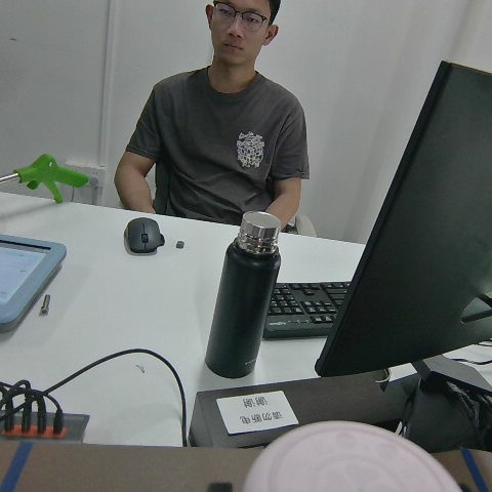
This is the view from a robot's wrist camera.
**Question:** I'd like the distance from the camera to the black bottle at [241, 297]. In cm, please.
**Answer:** 58.7

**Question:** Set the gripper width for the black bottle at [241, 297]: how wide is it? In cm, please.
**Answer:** 6.6

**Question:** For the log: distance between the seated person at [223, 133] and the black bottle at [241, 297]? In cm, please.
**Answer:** 86.5

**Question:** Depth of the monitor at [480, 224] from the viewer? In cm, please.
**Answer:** 46.2

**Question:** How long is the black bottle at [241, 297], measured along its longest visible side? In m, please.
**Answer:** 0.230

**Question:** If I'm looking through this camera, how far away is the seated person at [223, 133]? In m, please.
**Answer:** 1.351

